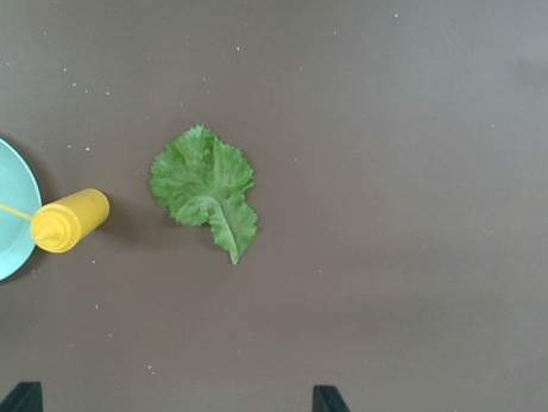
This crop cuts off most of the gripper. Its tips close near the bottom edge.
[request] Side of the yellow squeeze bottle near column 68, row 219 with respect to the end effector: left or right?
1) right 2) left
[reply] 2
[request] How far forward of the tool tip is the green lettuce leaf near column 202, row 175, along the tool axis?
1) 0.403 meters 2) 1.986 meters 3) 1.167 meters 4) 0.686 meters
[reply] 1
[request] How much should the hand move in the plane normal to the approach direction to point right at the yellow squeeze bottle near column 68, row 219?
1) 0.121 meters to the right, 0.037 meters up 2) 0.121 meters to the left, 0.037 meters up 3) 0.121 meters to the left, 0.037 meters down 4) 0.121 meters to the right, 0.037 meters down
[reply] 2
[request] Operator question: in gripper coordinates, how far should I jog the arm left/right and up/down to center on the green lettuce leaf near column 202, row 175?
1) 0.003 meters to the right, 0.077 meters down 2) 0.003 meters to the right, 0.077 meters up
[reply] 2
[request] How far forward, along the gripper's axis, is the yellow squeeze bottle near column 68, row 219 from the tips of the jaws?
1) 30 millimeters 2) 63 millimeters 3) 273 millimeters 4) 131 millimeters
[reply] 3
